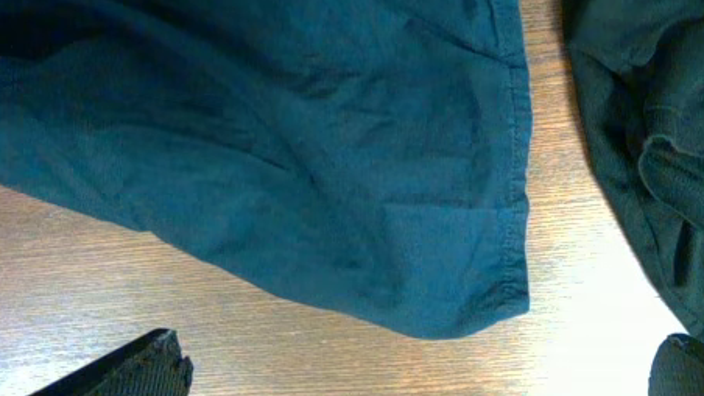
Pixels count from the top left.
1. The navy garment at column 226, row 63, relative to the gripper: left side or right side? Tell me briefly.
Left, as far as I can tell.
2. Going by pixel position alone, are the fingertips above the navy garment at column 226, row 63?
No.
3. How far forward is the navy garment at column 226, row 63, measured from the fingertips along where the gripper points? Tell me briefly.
Approx. 22 centimetres.
